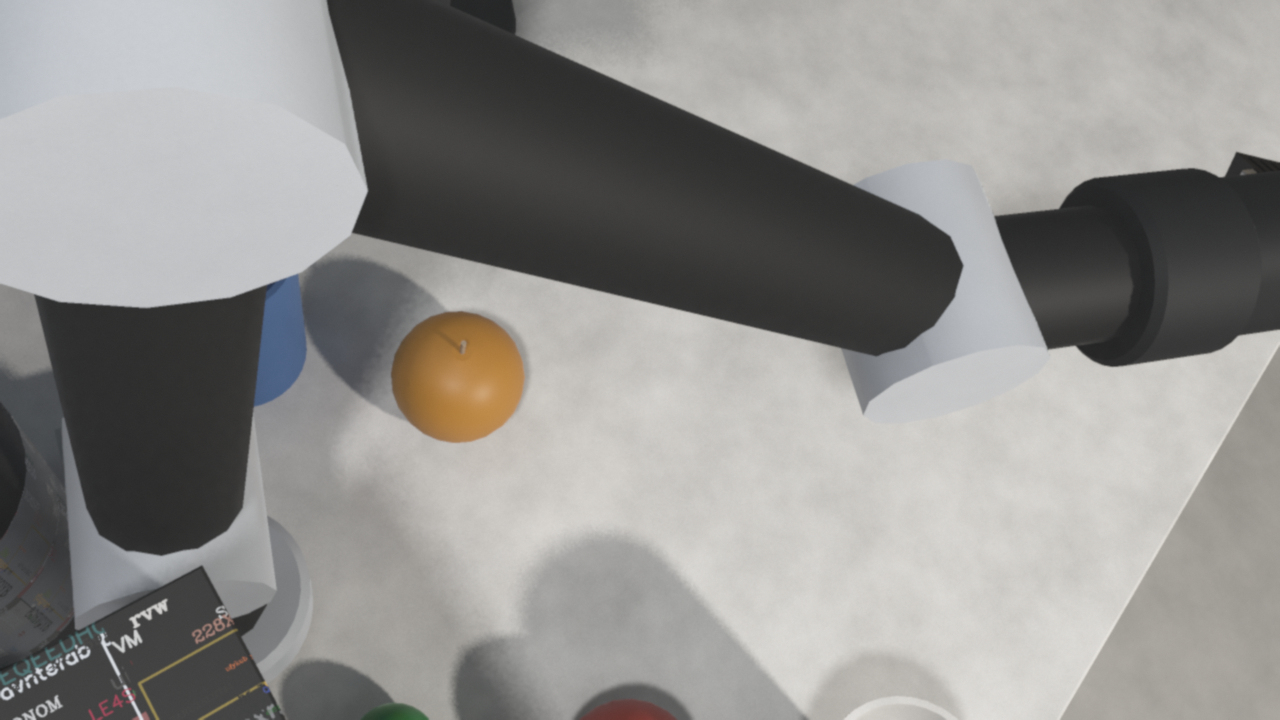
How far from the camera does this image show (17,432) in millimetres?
419

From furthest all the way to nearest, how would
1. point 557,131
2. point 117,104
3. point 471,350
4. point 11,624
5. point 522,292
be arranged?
point 522,292 → point 471,350 → point 11,624 → point 557,131 → point 117,104

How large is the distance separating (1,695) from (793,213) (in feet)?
0.716

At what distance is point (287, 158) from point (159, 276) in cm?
4.0

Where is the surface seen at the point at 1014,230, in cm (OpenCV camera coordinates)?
(12.8, -4.4, 41.0)

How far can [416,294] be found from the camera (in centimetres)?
64.7

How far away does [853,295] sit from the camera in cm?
34.2

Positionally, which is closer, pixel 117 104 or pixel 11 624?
pixel 117 104

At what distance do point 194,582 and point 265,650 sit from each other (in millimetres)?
258

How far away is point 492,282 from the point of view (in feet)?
2.161

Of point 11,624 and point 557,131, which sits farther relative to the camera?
point 11,624

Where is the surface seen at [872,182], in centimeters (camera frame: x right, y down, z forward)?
(7.8, -6.0, 40.2)

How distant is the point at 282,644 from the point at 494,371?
0.511ft

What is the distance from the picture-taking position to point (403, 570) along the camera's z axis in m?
0.585

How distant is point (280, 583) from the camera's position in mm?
537

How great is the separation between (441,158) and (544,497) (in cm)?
40.5

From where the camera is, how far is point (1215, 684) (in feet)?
4.295

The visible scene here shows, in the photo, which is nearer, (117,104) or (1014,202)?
(117,104)

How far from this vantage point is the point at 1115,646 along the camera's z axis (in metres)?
1.304

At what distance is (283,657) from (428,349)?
0.505 feet

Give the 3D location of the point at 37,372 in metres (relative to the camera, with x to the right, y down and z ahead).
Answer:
(-0.296, 0.006, 0.589)

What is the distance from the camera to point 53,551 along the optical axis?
0.459 m

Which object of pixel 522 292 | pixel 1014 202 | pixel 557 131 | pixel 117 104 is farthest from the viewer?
pixel 1014 202
